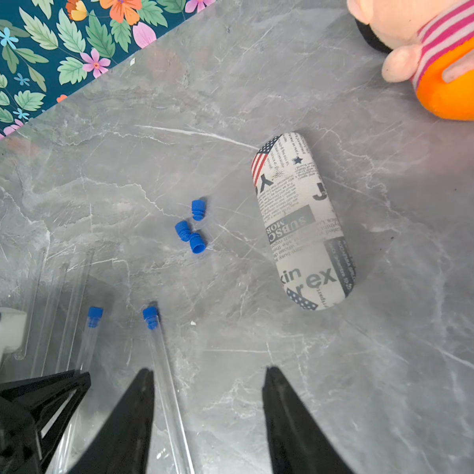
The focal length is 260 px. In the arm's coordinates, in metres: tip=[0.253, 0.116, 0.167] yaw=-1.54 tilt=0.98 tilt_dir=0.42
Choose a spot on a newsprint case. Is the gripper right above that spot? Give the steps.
Newsprint case: at (304, 221)
Spot straight below the gripper: (293, 367)
Error right in the image ≈ 0.030 m
Error up in the image ≈ 0.102 m
Image right, in the arm's axes = (cos(yaw), sin(yaw)) = (cos(-1.54), sin(-1.54)) = (0.031, -1.000)
Image up, in the arm's axes = (-sin(yaw), cos(yaw)) = (1.000, 0.031)
Move = error right × image right + error up × image up = 0.030 × (0.031, -1.000) + 0.102 × (1.000, 0.031) = (0.103, -0.027) m
Target = tip + move = (0.253, 0.116) + (0.103, -0.027) = (0.356, 0.089) m
Distance to move = √(0.103² + (-0.027)²) = 0.106 m
Lined up (within 0.02 m)? 0.106 ≥ 0.02, so no
